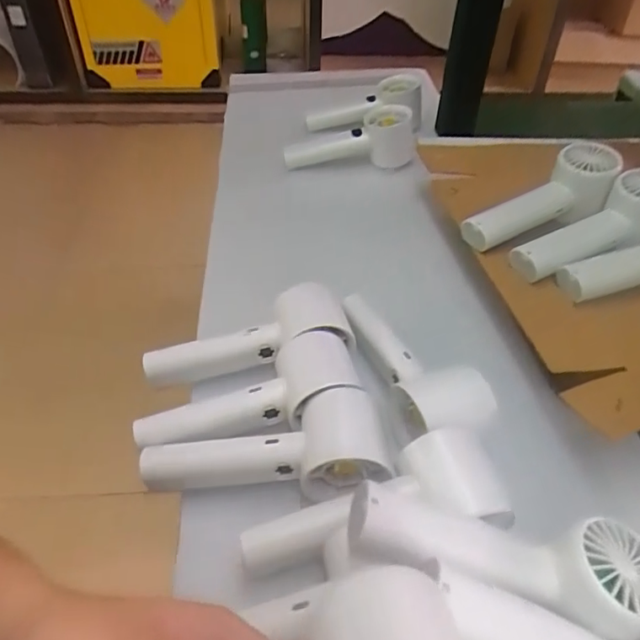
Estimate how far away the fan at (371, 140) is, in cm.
71.1
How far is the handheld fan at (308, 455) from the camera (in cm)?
34.7
